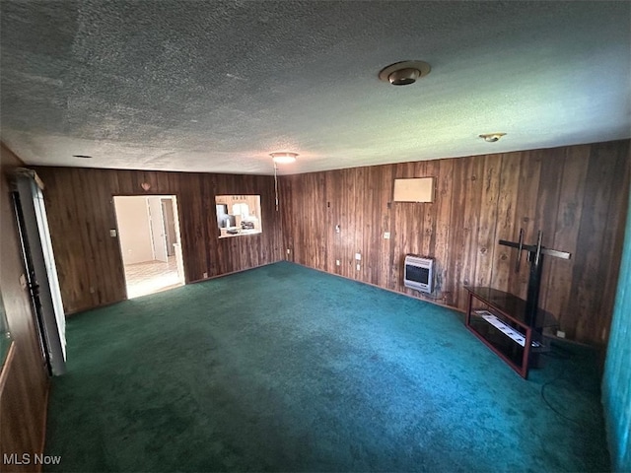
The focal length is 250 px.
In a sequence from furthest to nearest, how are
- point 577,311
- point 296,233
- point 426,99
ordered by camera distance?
1. point 296,233
2. point 577,311
3. point 426,99

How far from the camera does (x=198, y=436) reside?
2.08 m

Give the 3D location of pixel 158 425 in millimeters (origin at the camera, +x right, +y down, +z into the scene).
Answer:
(-1353, 1624, 2184)

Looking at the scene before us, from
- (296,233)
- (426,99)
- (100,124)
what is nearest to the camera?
(426,99)

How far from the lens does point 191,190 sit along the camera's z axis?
18.5 ft

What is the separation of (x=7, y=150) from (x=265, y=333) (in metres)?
3.41

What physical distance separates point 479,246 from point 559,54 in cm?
337

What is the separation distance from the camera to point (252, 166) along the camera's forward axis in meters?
4.57

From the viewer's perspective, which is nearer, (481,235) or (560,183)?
(560,183)

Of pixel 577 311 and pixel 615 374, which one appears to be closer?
pixel 615 374

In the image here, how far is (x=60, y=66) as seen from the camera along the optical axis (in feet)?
3.30

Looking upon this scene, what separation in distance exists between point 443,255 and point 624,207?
2.06 m

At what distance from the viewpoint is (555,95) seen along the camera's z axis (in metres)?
1.46

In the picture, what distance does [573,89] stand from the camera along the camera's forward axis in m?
1.37

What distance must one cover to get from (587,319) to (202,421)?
175 inches

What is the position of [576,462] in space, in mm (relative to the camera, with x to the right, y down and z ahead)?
(1870, 1623, 1820)

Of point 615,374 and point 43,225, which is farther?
point 43,225

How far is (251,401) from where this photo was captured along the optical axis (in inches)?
95.4

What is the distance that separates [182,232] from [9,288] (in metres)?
3.83

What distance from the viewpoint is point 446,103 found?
1.57 m

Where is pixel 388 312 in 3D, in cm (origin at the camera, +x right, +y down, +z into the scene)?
(120, 125, 415)

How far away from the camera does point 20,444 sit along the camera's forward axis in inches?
60.1

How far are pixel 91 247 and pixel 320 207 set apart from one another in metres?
4.54
